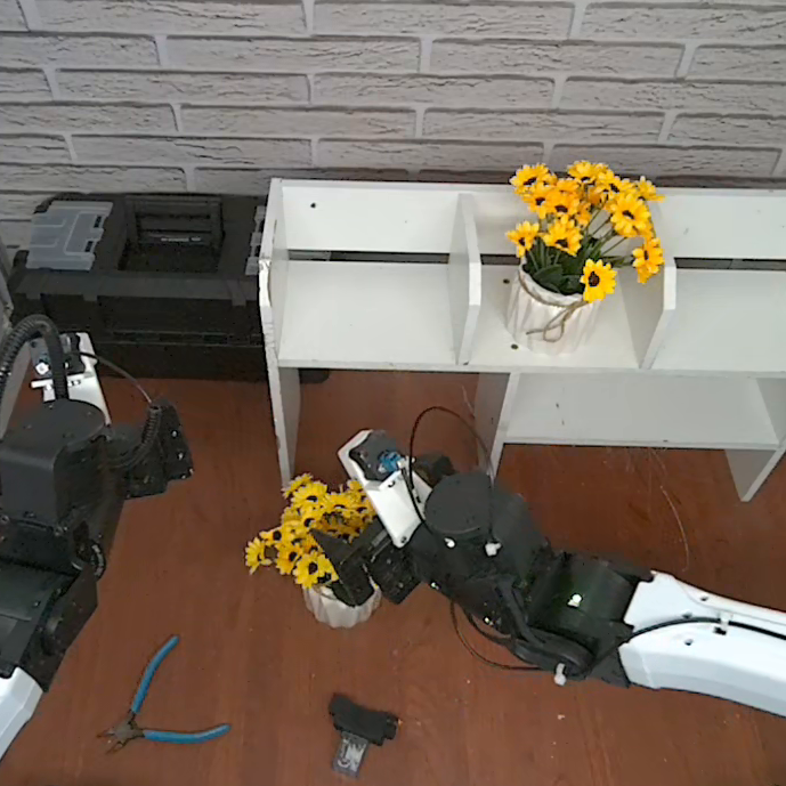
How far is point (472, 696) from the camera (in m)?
0.874
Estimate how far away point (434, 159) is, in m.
1.099
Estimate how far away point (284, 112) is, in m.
1.047
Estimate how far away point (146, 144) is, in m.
1.089
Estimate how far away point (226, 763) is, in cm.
82.5
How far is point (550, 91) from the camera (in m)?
1.024
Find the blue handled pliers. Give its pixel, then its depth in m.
(130, 731), 0.840 m
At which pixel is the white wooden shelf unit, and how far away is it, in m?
(755, 297), 0.902 m
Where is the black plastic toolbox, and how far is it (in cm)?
(151, 285), 101.0 cm
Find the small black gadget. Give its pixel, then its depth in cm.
(358, 730), 83.5 cm
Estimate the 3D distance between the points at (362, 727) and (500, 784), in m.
0.147
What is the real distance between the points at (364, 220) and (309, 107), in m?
0.261
